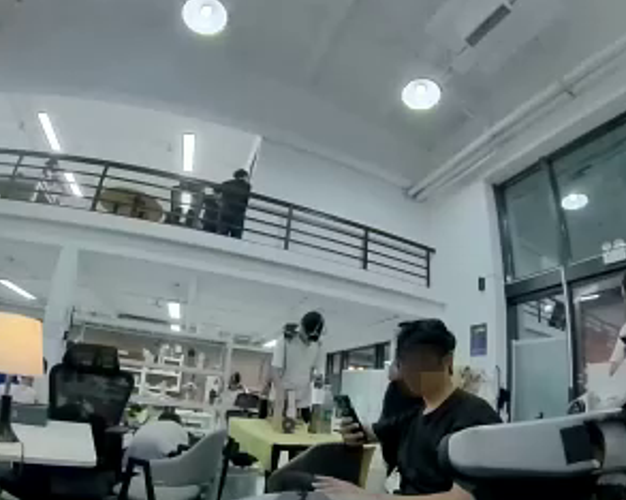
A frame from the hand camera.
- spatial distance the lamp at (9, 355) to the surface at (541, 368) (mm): 4818
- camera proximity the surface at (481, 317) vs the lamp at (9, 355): lamp at (9, 355)
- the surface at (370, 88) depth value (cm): 485.5
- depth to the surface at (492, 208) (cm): 480.3
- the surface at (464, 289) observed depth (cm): 465.8
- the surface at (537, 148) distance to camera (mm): 4137
